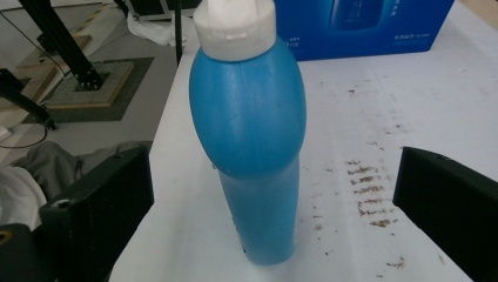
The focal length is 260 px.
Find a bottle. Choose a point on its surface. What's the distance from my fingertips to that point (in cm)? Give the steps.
Where the fingertips would meet: pixel (268, 155), depth ≈ 11.2 cm
Bottle: pixel (253, 135), depth ≈ 10.0 cm
Ahead = object depth - fingertip depth = 10.0 - 11.2 = -1.2 cm
Right of the fingertips ≈ -0.7 cm
Down from the fingertips ≈ -0.8 cm
Distance = √(ahead² + right² + down²) = √((-1.2)² + (-0.7)² + (-0.8)²) = 1.6 cm
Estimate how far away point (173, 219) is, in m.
0.248
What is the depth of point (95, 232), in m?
0.062
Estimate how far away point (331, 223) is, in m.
0.227
